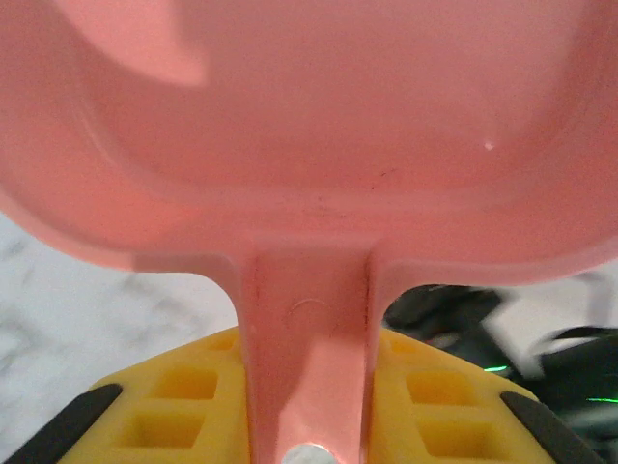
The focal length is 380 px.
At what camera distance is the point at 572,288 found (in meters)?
0.639

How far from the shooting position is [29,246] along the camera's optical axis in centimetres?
25.6

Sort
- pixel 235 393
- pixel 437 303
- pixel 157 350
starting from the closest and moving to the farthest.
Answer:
pixel 235 393, pixel 437 303, pixel 157 350

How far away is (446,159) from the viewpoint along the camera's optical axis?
88 mm

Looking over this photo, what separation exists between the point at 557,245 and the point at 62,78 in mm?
110

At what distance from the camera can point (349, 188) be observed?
9.1 cm

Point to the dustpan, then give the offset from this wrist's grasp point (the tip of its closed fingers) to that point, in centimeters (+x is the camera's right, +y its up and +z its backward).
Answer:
(319, 126), offset (0.2, 5.4, 0.6)

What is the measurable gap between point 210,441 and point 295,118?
6.8 centimetres

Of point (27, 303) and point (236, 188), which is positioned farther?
point (27, 303)

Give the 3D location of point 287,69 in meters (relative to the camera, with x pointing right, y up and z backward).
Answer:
(-0.005, 0.037, -0.086)

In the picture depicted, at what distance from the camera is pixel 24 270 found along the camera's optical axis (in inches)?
9.98

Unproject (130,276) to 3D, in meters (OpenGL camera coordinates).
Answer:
(-0.148, -0.039, -0.314)

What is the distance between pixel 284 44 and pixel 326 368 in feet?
0.230

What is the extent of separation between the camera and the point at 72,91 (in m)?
0.089

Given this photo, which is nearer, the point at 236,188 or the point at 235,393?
the point at 235,393

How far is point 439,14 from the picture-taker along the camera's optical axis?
0.080m

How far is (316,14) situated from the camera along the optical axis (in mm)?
83

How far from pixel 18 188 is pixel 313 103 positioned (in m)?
0.062
